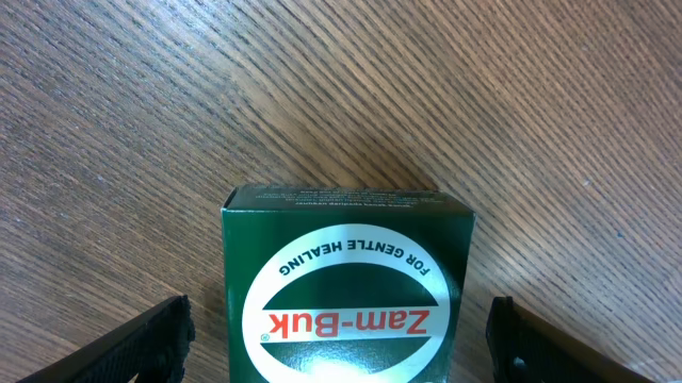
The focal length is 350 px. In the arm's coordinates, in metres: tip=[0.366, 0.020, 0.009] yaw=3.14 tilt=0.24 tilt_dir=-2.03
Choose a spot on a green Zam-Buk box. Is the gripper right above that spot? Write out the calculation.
Green Zam-Buk box: at (346, 255)
Going straight down, the gripper lands at: (339, 314)
Gap right in the image ~ 0.001 m
Gap up in the image ~ 0.019 m
Image right, in the arm's axes = (cos(yaw), sin(yaw)) = (cos(3.14), sin(3.14)) = (-1.000, 0.002)
Image up, in the arm's axes = (-sin(yaw), cos(yaw)) = (-0.002, -1.000)
Move = gap right * image right + gap up * image up = 0.001 * (-1.000, 0.002) + 0.019 * (-0.002, -1.000) = (-0.001, -0.019) m
Target = tip + move = (0.366, 0.020) + (-0.001, -0.019) = (0.365, 0.001) m
Length of the move = sqrt((-0.001)**2 + (-0.019)**2) = 0.019 m
Lined up (within 0.02 m)? 0.019 < 0.02, so yes
